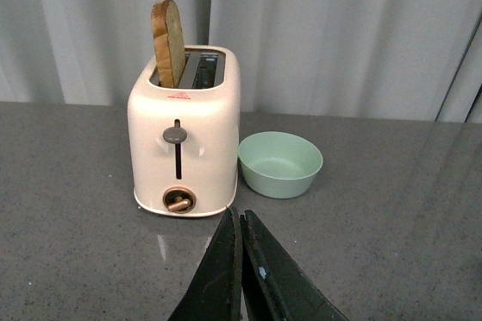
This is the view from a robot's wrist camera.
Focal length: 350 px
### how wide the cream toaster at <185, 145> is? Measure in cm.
Approximately 12.1 cm.

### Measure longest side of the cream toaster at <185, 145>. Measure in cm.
It measures roughly 18.4 cm.

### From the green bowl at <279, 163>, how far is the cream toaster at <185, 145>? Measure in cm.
That's roughly 23.2 cm.

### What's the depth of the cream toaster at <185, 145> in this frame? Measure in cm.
That's 36.3 cm.

